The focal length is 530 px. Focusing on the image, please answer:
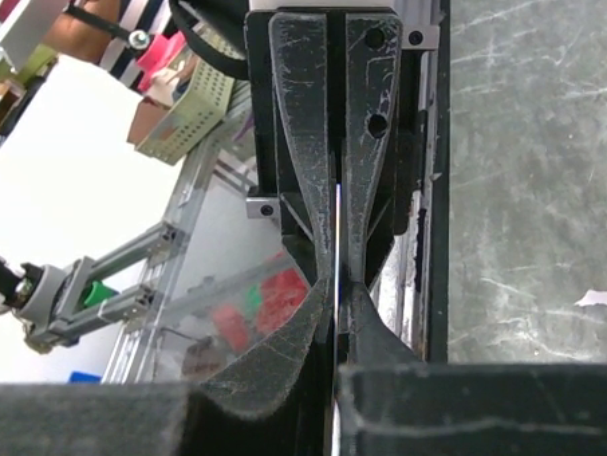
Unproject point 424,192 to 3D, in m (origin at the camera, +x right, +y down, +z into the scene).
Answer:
(0.120, -0.035, 0.512)

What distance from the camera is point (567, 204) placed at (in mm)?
384

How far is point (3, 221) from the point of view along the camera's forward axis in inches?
94.95

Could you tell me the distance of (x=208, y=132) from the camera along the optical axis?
41.24 inches

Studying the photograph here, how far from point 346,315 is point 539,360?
11.03 inches

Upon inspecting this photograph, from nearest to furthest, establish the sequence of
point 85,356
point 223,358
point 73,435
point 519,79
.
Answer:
1. point 73,435
2. point 519,79
3. point 223,358
4. point 85,356

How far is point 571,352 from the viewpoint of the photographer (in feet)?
1.072

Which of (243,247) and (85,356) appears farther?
(85,356)

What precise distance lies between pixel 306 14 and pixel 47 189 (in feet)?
7.957

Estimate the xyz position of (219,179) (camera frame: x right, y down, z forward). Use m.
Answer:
(-0.144, -0.085, 0.939)

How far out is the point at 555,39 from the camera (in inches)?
19.00

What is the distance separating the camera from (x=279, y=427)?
4.6 cm

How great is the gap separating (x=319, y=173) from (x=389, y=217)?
34mm

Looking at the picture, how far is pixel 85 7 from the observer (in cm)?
151.3

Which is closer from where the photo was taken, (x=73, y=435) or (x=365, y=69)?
(x=73, y=435)

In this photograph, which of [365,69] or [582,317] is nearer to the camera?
[365,69]

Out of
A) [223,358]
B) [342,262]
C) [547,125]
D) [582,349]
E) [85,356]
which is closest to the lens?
[342,262]

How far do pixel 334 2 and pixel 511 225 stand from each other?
0.883 ft

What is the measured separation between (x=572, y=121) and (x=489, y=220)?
0.356ft

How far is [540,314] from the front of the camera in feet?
1.168

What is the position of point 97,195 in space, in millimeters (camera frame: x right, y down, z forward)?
(-842, -135, 2266)

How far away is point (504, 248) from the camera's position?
0.407m

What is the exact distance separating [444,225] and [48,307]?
2.690ft
